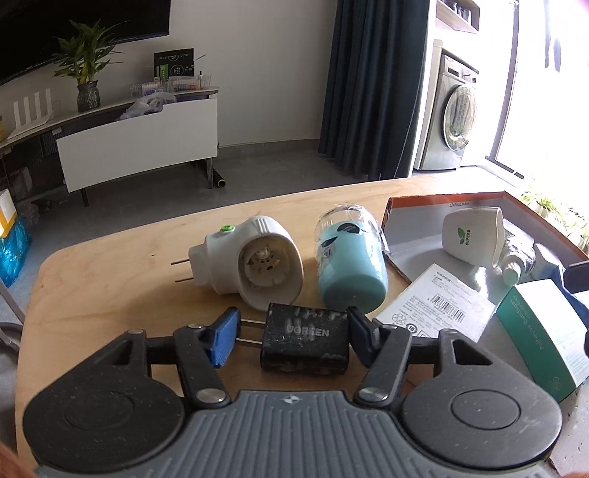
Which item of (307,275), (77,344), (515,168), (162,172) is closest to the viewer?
(77,344)

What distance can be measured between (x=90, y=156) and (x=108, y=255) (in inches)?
32.17

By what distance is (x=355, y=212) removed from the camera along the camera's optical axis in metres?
0.195

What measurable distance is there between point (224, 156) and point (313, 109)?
0.621m

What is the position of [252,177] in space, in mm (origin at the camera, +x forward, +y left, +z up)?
(1291, 201, 355)

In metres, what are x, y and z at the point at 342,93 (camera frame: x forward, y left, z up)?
(1.307, -0.265, 0.856)

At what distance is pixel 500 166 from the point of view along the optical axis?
2.036 m

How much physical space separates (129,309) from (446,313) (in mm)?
209

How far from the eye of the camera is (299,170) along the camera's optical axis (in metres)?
1.405

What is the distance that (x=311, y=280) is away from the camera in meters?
0.202

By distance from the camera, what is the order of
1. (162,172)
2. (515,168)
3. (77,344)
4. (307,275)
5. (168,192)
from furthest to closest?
(515,168) > (162,172) > (168,192) > (307,275) > (77,344)

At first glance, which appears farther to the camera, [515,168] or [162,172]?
[515,168]

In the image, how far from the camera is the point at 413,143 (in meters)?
1.181

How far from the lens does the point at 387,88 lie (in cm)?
104.7

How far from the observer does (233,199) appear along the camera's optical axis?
1.112 meters

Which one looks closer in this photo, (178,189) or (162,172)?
(178,189)

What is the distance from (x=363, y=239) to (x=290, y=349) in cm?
8.7

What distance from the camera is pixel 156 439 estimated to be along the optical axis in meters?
0.042

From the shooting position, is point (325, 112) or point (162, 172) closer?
point (162, 172)

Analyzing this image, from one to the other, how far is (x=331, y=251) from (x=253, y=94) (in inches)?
57.20

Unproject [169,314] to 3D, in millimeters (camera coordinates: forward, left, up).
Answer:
(166, 83, -42)

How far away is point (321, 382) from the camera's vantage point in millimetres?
136

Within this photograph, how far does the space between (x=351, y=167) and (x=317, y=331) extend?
4.543ft
